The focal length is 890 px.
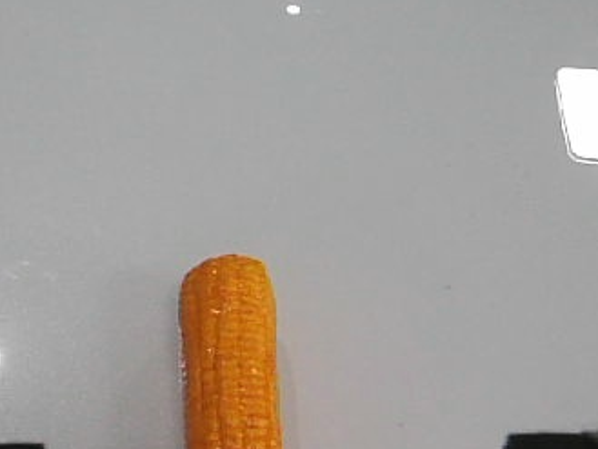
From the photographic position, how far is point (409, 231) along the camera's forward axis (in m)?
0.480

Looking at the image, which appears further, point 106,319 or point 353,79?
point 353,79

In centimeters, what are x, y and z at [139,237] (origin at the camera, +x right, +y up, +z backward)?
(-8.2, -0.7, -45.6)

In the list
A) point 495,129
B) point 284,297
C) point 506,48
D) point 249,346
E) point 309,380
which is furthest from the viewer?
point 506,48

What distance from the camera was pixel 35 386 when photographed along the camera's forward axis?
0.396 meters

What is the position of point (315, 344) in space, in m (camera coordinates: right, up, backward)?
(0.008, -0.058, -0.428)

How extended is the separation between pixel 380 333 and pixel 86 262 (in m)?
0.150

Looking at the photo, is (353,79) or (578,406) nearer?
(578,406)

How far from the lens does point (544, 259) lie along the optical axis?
479mm

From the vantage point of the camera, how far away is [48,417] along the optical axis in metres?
0.387

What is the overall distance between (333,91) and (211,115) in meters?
0.077

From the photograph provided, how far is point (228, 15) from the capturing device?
577 mm

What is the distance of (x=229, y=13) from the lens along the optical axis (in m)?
0.579

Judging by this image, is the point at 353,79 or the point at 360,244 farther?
the point at 353,79

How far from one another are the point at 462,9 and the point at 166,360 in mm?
332

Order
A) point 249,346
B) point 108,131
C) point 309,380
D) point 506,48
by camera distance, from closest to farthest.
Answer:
1. point 249,346
2. point 309,380
3. point 108,131
4. point 506,48

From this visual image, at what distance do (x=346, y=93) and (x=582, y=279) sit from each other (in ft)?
0.573

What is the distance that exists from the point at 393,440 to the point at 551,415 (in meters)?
0.077

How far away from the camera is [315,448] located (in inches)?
15.50

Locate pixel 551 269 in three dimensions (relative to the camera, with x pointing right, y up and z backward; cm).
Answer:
(13.2, -2.4, -47.5)

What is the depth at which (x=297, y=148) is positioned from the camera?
20.09 inches

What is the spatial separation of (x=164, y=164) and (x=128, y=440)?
0.165 m

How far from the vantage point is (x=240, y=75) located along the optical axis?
544 mm
